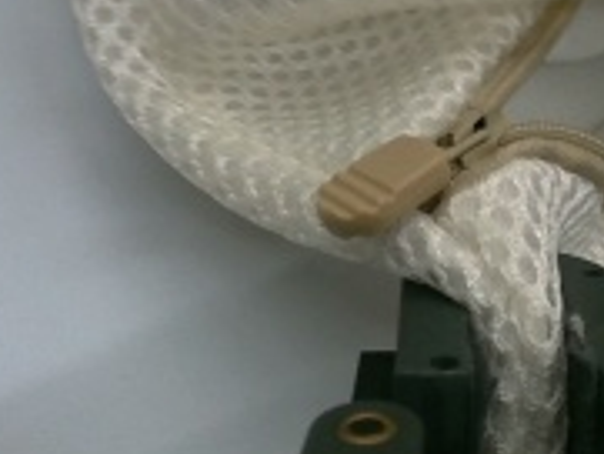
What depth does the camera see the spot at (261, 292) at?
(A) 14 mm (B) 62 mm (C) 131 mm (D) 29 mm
C
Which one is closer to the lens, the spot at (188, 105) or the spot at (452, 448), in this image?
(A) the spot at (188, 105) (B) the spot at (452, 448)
B
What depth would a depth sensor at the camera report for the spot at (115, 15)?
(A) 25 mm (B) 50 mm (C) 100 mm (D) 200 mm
C
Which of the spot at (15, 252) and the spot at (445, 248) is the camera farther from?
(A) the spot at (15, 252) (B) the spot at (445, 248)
A
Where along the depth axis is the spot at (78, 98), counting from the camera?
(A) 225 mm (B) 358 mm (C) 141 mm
C
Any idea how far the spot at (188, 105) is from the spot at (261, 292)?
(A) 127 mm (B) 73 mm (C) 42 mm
C
